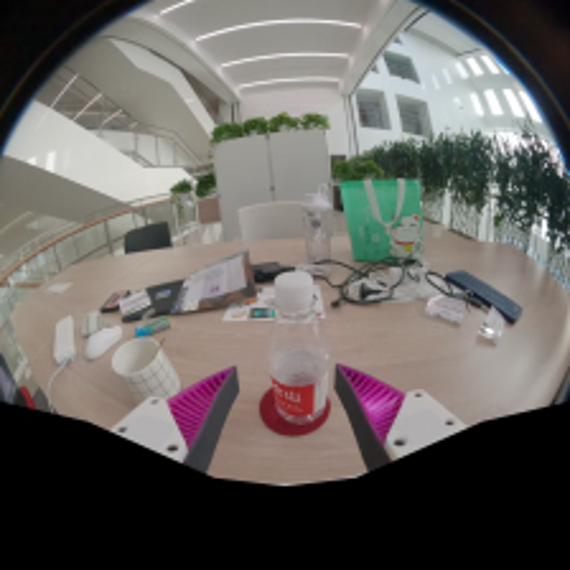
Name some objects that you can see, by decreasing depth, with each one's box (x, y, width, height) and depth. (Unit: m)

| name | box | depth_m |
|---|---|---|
| black chair | [125, 221, 48, 33] | 1.385 |
| white chair | [239, 201, 64, 41] | 1.034 |
| clear plastic bottle | [303, 183, 30, 82] | 0.566 |
| green gift bag | [341, 178, 81, 84] | 0.565 |
| black cable | [316, 257, 106, 51] | 0.565 |
| black cable | [425, 272, 61, 36] | 0.403 |
| white grid mug | [112, 338, 69, 64] | 0.257 |
| red round coaster | [260, 387, 71, 48] | 0.238 |
| clear plastic bottle | [270, 272, 58, 153] | 0.169 |

